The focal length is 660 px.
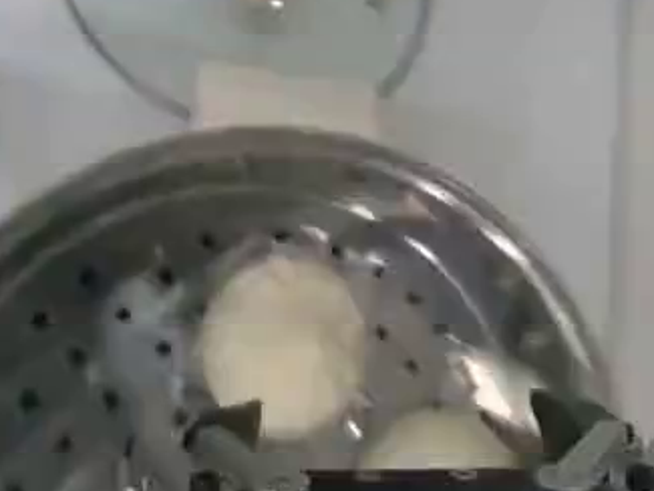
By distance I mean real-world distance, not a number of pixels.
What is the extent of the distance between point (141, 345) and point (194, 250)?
0.153 feet

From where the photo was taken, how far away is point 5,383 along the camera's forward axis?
0.270m

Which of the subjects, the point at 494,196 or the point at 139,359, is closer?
the point at 139,359

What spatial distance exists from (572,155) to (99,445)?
16.79 inches

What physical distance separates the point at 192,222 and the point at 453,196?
11.7 centimetres

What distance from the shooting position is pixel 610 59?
1.853 ft

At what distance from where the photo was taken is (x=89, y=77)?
445mm

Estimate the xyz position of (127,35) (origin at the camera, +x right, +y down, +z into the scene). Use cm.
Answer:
(-13.5, -14.3, 45.6)

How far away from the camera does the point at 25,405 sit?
0.893ft

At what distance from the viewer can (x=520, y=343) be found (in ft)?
0.942

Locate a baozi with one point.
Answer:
(429, 443)

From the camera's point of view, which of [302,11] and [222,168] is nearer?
[222,168]

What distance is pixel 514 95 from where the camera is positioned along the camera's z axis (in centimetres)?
53.1

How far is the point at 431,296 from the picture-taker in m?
0.301

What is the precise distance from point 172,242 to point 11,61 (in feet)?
0.743

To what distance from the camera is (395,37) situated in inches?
20.07

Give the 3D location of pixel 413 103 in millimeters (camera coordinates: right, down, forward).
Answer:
(67, -109, 504)
